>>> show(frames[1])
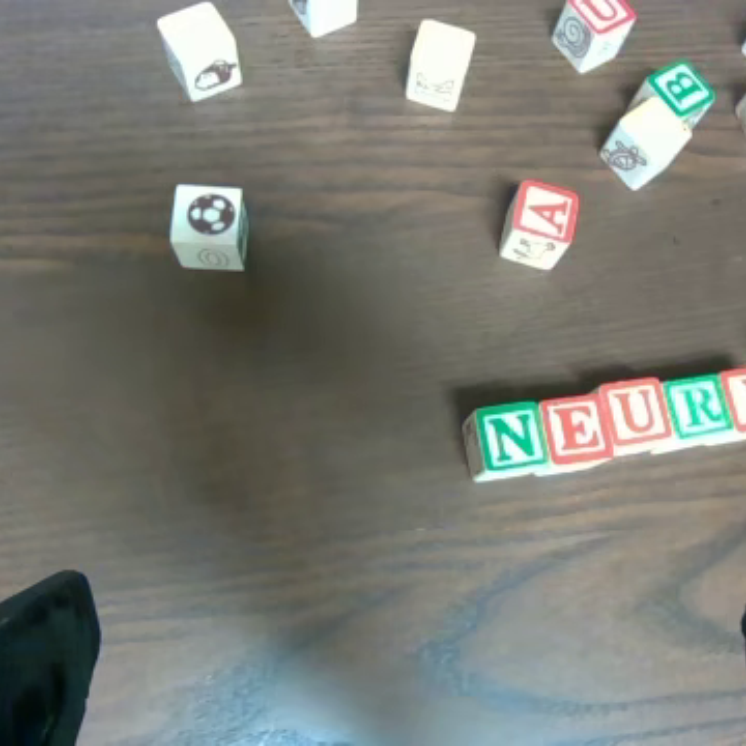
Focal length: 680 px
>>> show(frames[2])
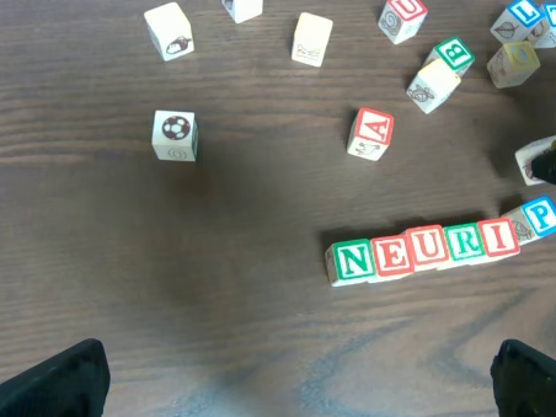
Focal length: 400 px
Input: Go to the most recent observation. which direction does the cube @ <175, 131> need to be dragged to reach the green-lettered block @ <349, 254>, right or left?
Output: Right.
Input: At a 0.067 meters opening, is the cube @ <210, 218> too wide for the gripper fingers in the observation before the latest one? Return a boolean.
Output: False
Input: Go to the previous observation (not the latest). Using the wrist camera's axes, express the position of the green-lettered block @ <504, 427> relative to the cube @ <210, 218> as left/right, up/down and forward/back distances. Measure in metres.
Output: Right by 0.133 meters, down by 0.095 meters, back by 0.011 meters.
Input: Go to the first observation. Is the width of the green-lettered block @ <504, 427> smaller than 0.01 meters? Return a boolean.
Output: False
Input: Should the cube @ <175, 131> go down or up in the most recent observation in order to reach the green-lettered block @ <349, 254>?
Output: Down.
